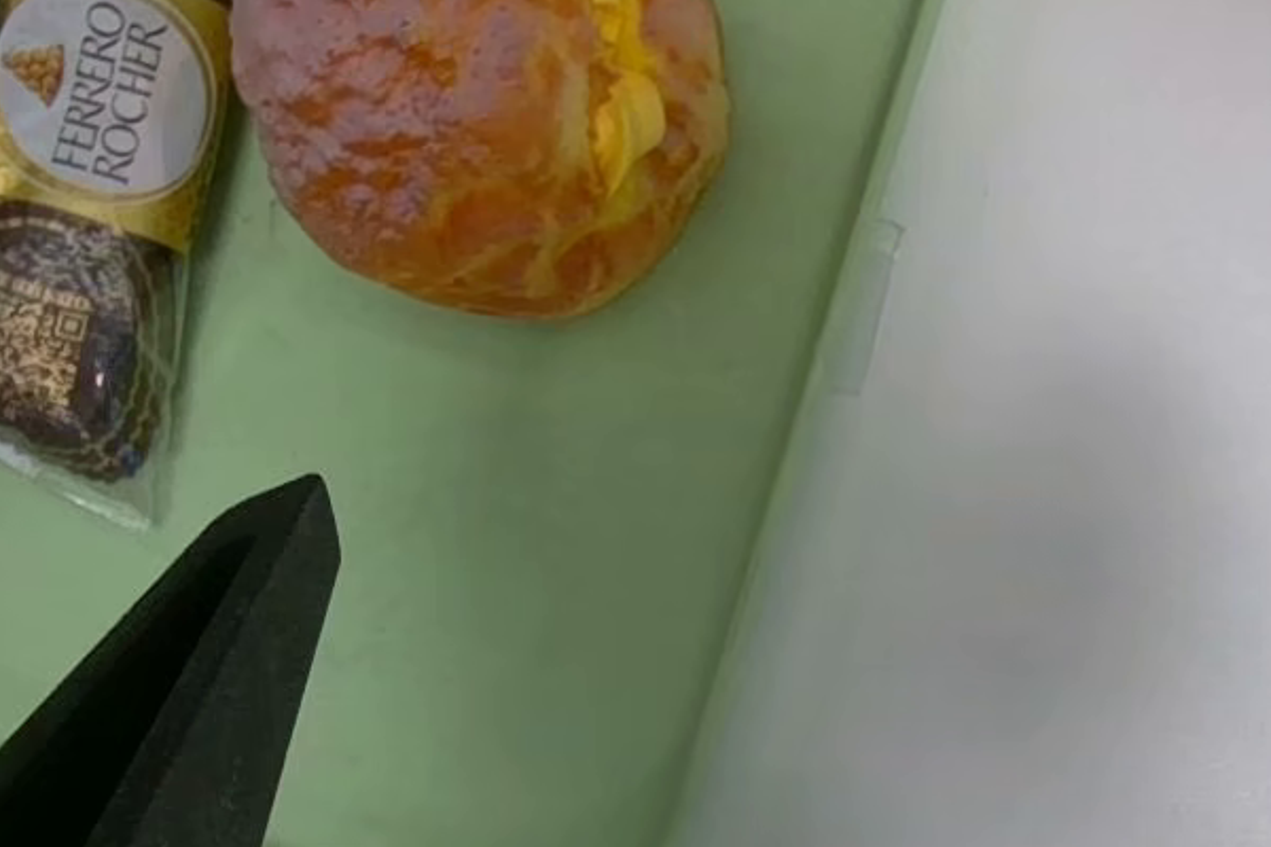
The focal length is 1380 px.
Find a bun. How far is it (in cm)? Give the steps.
Location: (479, 64)
Edges: (234, 67), (723, 67)
Apparent size = 723 - 234 = 489 px
Physical size ≈ 7.3 cm
Distance from the camera = focal length × physical size / apparent size = 1380 × 7.3 / 489 = 20.6 cm
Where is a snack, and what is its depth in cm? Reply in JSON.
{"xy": [81, 168], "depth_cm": 22.1}
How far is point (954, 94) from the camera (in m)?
0.238
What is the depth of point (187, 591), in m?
0.101
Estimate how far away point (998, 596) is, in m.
0.226
